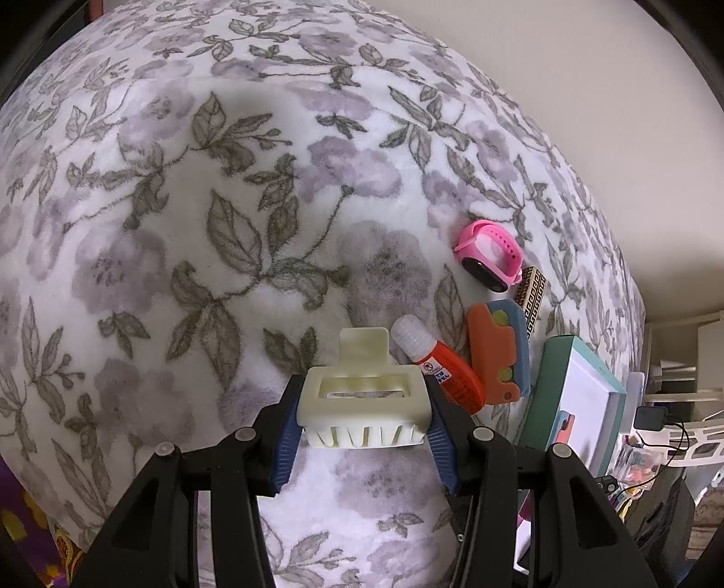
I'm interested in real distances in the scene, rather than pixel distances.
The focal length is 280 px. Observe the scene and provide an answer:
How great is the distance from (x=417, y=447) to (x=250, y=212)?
0.173 m

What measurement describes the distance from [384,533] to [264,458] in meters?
0.136

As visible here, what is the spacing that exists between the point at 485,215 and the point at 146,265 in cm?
24.1

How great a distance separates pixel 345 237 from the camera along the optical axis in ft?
0.520

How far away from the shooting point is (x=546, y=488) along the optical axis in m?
0.055

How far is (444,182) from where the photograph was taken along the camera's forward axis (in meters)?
0.192

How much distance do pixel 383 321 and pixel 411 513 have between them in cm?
13.5

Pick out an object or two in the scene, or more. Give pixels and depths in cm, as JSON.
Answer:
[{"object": "floral blanket", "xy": [181, 226], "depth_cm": 12.6}]

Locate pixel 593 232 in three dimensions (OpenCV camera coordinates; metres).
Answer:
(0.344, -0.115, 0.291)

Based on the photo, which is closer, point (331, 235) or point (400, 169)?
point (331, 235)

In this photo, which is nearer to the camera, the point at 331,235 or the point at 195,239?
the point at 195,239

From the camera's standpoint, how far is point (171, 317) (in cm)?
12.0

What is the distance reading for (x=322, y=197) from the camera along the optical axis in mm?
157

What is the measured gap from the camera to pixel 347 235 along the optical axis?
0.159 meters

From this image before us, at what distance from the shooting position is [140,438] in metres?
0.103

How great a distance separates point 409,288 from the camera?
0.554 feet

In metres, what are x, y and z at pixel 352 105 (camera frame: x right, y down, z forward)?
(-0.006, -0.158, 0.172)

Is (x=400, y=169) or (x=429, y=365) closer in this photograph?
(x=429, y=365)
